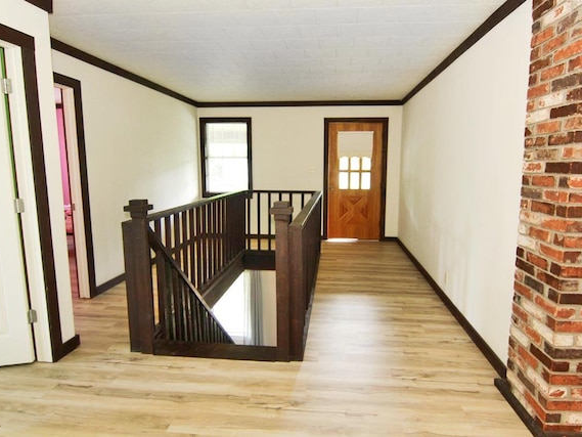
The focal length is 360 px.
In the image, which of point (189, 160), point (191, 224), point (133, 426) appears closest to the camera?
point (133, 426)

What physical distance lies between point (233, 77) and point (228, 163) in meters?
2.32

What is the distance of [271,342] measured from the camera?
17.5ft

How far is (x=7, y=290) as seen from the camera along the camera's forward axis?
2.32 m

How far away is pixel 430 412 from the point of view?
1.94 m

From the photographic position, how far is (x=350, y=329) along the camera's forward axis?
9.73 ft

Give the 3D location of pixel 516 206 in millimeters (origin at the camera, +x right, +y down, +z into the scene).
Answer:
(1308, -71, 2105)

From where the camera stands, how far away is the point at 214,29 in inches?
113

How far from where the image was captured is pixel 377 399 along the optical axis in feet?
6.73

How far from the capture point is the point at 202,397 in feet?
6.79

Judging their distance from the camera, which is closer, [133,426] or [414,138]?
[133,426]

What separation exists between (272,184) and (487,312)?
448cm

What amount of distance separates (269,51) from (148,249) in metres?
2.15

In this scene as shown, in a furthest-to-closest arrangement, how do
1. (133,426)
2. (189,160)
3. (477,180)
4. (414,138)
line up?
(189,160) > (414,138) > (477,180) > (133,426)

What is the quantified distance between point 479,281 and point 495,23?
182 centimetres

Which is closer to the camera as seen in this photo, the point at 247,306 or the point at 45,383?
the point at 45,383

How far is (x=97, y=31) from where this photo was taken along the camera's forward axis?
296 cm

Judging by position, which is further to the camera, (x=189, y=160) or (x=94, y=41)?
(x=189, y=160)

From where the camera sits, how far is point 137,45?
10.8ft

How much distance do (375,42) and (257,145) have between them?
356cm

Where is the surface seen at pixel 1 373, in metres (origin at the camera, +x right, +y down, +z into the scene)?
(-1.82, 0.97, 2.31)

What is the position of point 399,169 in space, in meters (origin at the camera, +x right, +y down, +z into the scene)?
(1.84, -0.83, 6.16)

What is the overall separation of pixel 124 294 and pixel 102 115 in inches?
74.2
